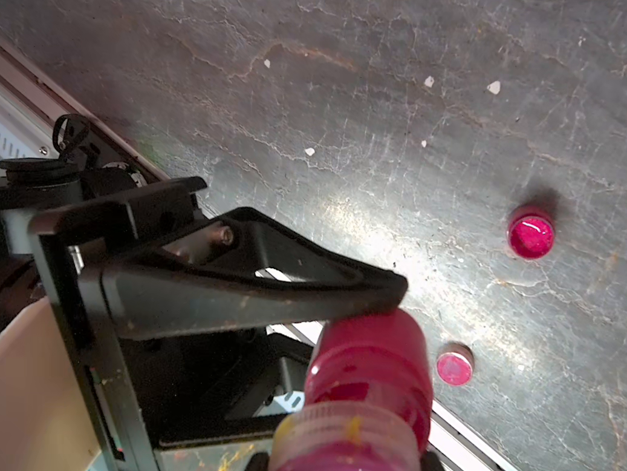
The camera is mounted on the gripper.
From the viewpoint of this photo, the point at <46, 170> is 36.2 centimetres away.
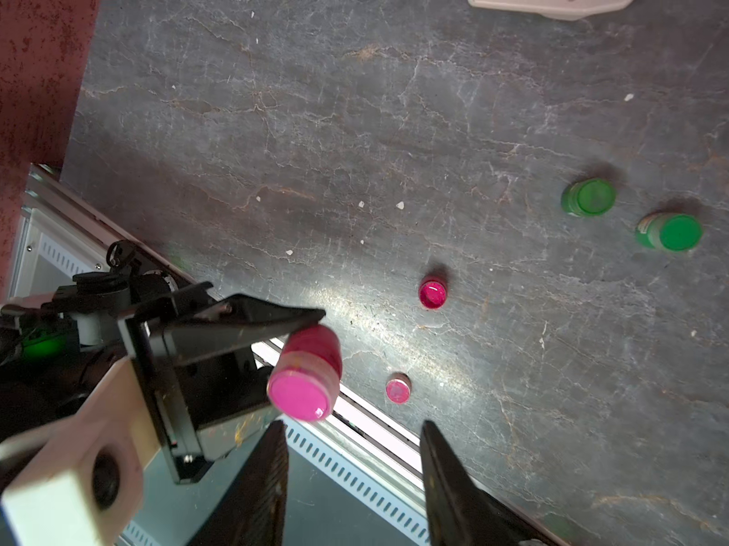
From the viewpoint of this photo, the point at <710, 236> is 31.0 centimetres away.
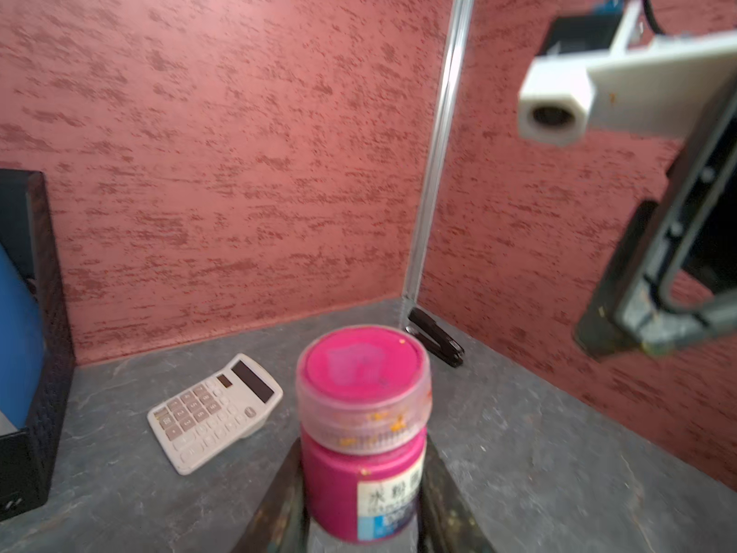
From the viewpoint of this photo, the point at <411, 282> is 96.1 centimetres away.
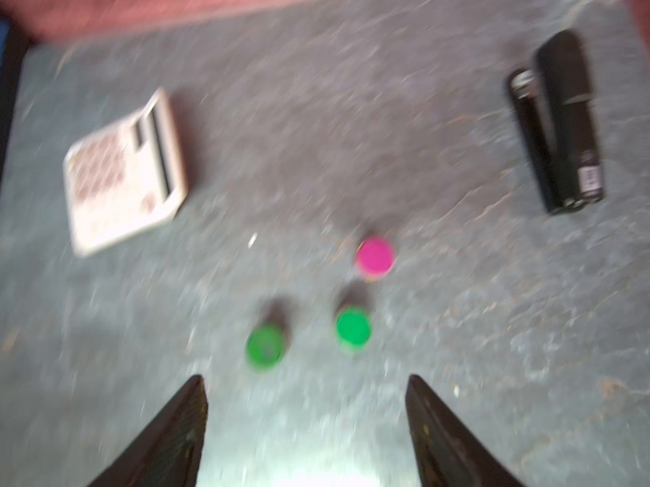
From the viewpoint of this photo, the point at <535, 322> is 26.8 centimetres away.
